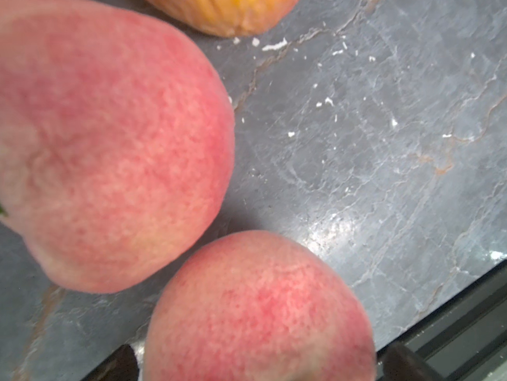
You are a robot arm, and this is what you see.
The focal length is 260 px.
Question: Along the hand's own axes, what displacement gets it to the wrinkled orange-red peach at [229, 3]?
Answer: 10 mm to the left, 105 mm up, 41 mm forward

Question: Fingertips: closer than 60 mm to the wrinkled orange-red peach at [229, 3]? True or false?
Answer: false

